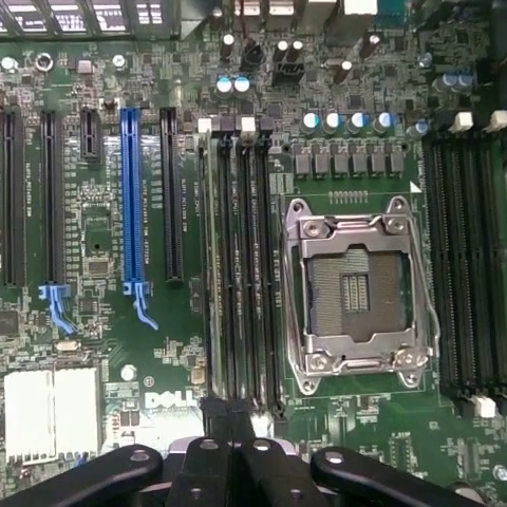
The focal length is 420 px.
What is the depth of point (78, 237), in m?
0.22
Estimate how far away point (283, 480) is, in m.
0.08
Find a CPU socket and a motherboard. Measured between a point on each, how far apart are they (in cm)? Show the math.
CPU socket: pixel (365, 319), depth ≈ 21.8 cm
Motherboard: pixel (224, 211), depth ≈ 21.8 cm
Offset in the image plane ≈ 9.3 cm
Depth offset = 21.8 − 21.8 = 0.0 cm
Straight-line distance = √(offset in the image plane² + depth offset²) = √(9.3² + 0.0²) = 9.3 cm
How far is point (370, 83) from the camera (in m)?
0.23
